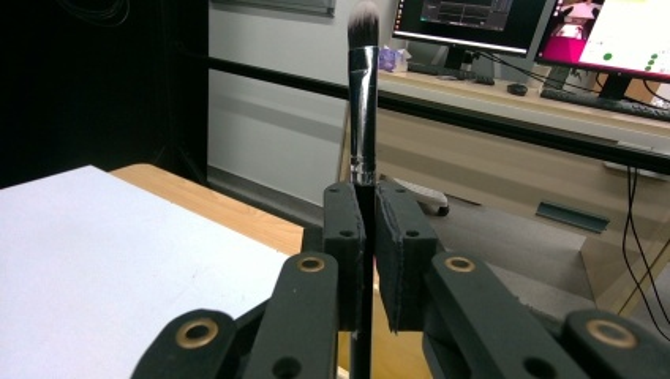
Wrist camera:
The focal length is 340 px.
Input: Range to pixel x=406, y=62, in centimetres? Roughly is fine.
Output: 141 cm.
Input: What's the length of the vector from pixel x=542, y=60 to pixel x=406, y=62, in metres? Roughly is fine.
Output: Somewhere around 0.57 m.
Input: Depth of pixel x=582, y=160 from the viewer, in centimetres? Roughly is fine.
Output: Pixel x=582, y=160 sits about 113 cm away.
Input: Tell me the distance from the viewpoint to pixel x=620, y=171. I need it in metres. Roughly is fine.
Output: Its depth is about 1.08 m.
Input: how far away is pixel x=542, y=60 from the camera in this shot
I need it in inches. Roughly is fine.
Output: Its depth is about 56 in.
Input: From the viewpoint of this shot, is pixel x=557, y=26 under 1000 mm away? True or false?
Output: False.
